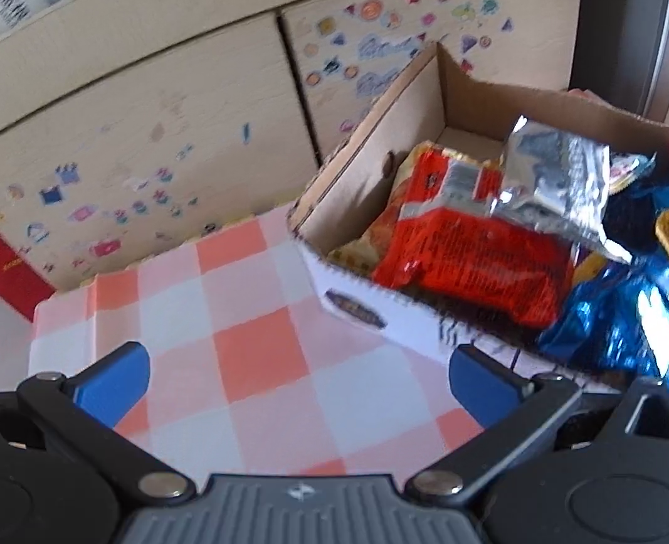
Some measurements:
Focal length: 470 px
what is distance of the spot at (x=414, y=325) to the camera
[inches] Estimated at 9.5 in.
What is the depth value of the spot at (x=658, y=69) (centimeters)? Maybe 34.6 cm.
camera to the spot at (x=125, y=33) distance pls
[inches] 9.1 in or so.
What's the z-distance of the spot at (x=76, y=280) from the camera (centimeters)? Maybe 37.2 cm.
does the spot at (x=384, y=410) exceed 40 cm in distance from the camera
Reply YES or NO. NO.
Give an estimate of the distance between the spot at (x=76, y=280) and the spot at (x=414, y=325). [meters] Just about 0.301 m.
